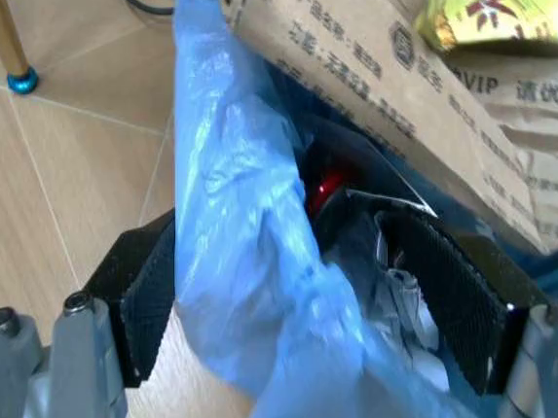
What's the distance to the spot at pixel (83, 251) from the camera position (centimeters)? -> 33.1
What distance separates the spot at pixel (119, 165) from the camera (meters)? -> 0.370
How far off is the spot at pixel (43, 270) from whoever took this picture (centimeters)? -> 31.7
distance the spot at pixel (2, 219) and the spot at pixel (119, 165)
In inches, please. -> 4.9
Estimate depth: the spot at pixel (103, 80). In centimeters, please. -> 40.4
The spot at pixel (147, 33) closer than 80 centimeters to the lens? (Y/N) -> Y
